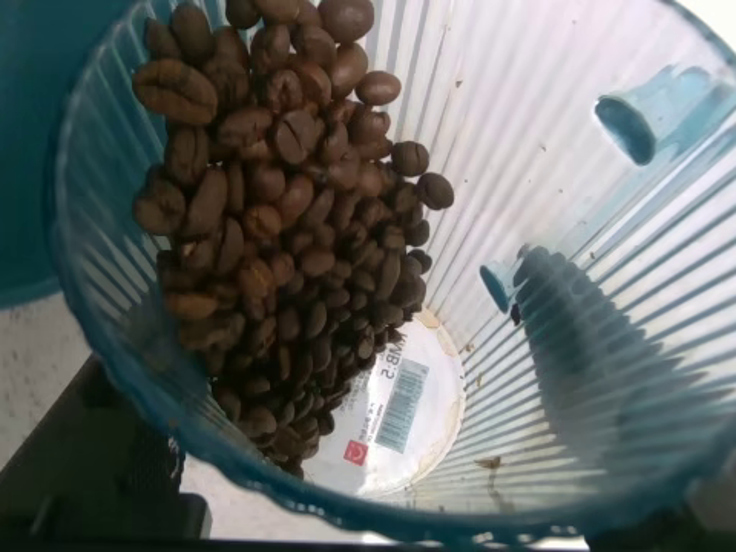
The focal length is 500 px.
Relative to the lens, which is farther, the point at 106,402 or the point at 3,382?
the point at 3,382

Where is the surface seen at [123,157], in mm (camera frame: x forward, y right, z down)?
(91, -47, -23)

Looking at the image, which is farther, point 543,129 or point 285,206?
point 543,129

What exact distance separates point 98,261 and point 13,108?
13.1 centimetres

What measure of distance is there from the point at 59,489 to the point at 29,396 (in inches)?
7.31

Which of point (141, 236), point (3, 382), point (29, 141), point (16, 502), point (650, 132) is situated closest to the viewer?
point (16, 502)

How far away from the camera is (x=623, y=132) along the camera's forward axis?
12.3 cm

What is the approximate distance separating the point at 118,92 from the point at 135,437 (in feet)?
0.204

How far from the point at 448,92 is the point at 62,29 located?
0.446ft

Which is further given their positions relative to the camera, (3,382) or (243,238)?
(3,382)

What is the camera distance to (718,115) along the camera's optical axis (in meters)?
0.109

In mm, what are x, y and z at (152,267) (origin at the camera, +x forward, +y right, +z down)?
(99, -44, -2)

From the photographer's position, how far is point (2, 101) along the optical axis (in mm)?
164

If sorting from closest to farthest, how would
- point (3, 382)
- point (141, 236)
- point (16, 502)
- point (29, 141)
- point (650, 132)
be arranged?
point (16, 502) → point (141, 236) → point (650, 132) → point (29, 141) → point (3, 382)

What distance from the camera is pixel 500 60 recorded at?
0.424 feet

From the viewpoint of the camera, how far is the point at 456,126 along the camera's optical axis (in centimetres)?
14.2

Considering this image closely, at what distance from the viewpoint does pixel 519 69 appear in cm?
12.9

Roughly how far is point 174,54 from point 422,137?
0.237 ft

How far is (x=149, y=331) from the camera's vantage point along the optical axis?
89 mm

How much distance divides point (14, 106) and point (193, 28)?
0.361 feet

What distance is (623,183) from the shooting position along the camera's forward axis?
0.414ft

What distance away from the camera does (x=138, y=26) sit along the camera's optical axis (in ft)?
0.301

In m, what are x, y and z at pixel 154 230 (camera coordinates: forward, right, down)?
(0.098, -0.043, -0.009)
